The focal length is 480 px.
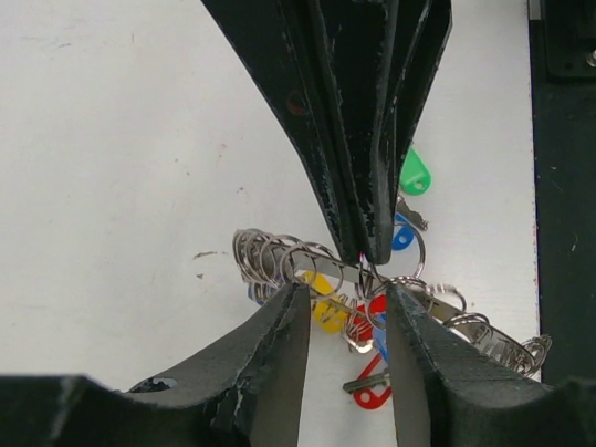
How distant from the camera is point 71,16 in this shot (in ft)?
1.623

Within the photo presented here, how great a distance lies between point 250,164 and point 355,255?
254 mm

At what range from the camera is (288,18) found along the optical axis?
0.339 ft

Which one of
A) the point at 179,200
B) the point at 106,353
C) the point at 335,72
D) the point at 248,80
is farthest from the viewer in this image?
the point at 248,80

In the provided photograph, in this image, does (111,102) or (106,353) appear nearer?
(106,353)

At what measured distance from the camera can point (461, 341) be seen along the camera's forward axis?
0.309 ft

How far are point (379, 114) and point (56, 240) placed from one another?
35.2cm

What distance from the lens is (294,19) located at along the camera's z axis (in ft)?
0.340

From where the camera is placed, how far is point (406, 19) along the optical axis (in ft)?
0.366

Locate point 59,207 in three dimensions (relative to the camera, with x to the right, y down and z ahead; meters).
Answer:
(-0.190, -0.013, 0.408)

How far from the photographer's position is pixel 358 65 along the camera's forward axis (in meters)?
0.104

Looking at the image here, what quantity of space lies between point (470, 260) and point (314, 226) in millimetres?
112

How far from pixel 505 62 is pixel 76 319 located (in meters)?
0.381

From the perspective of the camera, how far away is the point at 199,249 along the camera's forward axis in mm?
364

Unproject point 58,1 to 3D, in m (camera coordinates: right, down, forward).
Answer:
(-0.236, -0.220, 0.506)

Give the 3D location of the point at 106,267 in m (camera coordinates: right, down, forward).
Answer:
(-0.142, 0.033, 0.376)

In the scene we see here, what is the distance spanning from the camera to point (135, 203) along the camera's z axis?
0.393 meters

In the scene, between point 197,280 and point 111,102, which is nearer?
point 197,280

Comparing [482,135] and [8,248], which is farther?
[8,248]

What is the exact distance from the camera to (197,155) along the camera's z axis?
1.303ft

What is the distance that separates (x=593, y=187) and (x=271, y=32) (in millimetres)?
301

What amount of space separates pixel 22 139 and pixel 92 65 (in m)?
0.090

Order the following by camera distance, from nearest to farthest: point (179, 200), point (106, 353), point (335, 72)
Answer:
1. point (335, 72)
2. point (106, 353)
3. point (179, 200)
